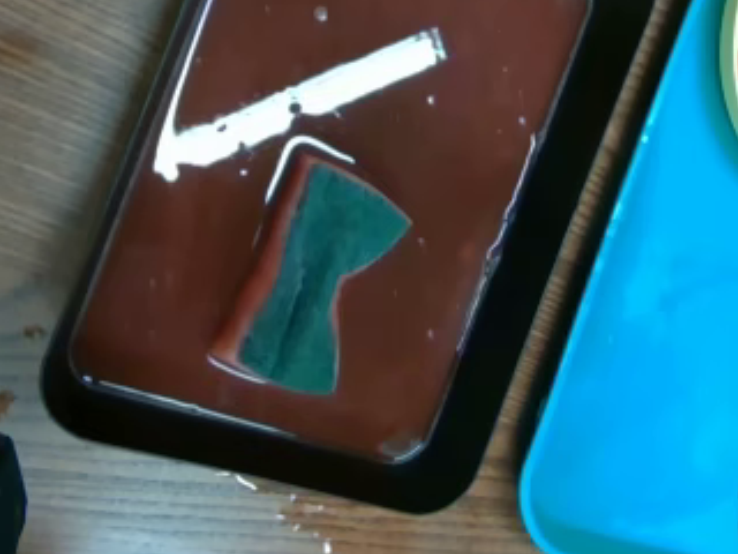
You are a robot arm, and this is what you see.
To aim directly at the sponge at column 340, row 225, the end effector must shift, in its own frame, down.
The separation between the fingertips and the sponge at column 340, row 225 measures 23.4 centimeters.
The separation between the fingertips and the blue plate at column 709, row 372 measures 37.8 centimeters.
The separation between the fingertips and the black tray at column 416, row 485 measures 26.9 centimeters.
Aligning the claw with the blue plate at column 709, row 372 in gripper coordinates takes 18.2 centimeters to the right and 19.5 centimeters down.
